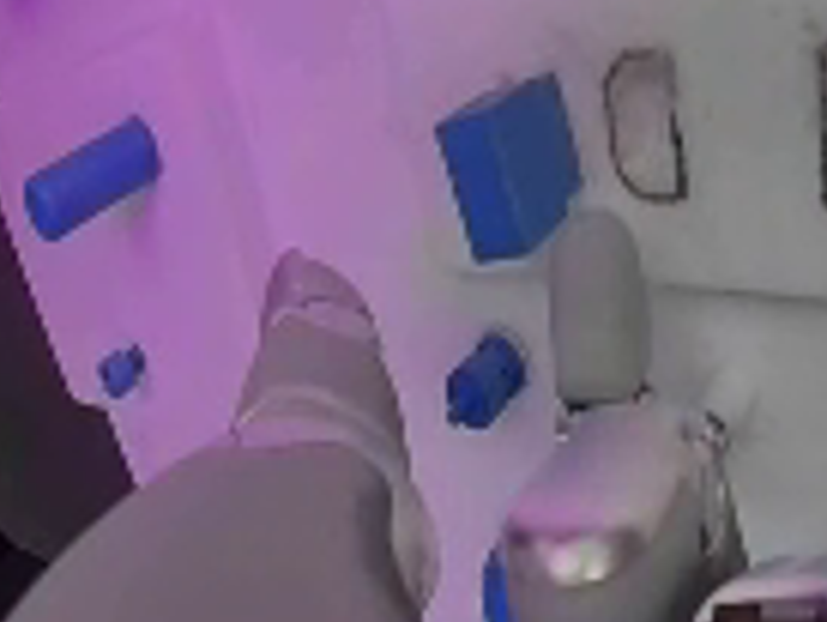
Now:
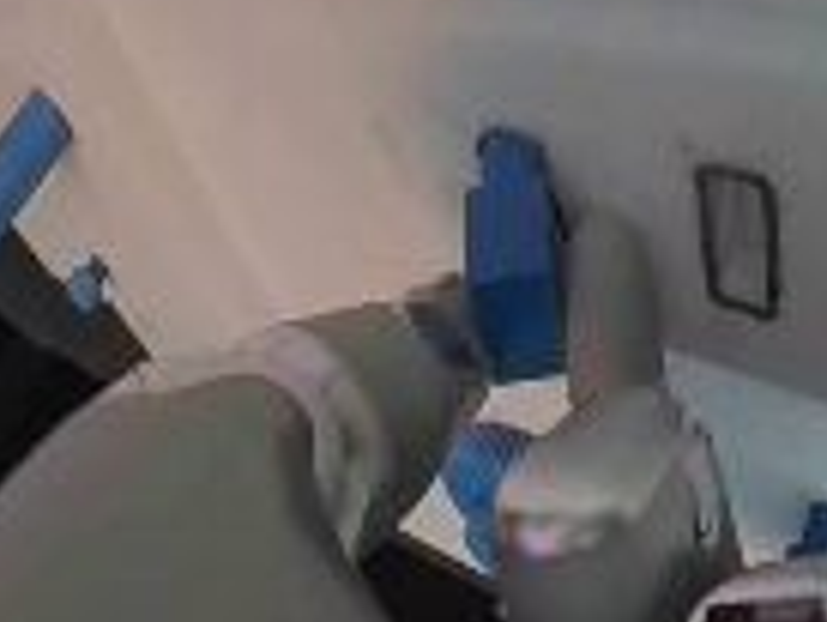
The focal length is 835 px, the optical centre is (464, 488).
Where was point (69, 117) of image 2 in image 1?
[160, 147]
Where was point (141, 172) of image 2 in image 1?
[221, 212]
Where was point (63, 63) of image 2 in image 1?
[167, 88]
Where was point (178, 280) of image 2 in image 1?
[224, 366]
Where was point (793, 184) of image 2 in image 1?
out of view
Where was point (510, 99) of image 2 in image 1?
[646, 10]
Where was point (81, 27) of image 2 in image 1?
[199, 45]
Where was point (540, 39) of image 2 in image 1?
out of view
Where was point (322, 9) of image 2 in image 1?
out of view
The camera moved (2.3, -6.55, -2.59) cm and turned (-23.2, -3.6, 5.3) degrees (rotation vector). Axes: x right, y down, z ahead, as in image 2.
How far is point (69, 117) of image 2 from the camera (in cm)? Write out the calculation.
Same point in image 1: (160, 147)
Lens distortion: too large to triangulate
Depth by eye ≈ 19.6 cm
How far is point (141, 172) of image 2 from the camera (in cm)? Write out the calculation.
Same point in image 1: (221, 212)
Lens distortion: too large to triangulate
Depth by eye ≈ 20.2 cm
